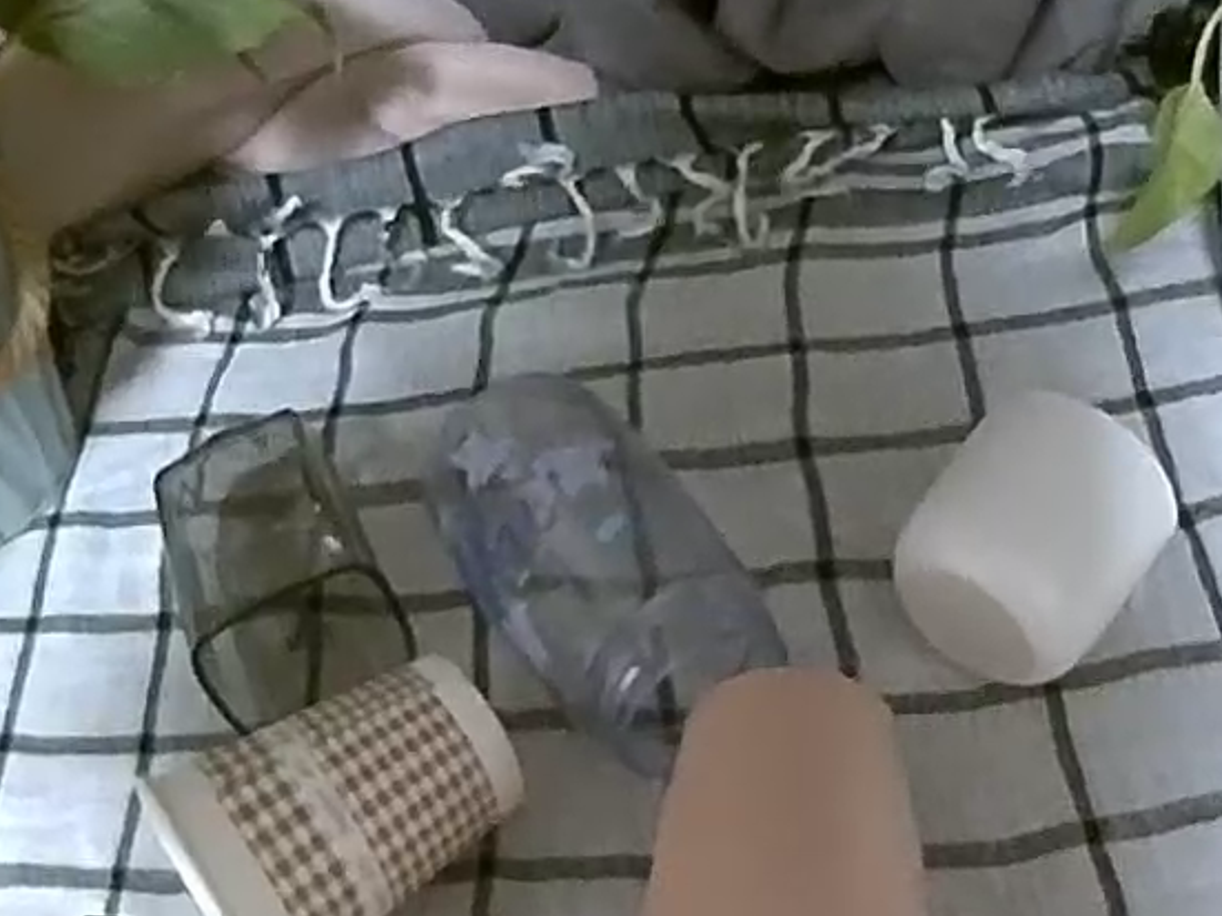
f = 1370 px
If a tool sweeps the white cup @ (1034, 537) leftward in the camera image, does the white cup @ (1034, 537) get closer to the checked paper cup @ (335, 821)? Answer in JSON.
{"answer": "yes"}
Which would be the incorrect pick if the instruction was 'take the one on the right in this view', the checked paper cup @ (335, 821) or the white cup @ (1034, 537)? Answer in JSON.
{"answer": "the checked paper cup"}
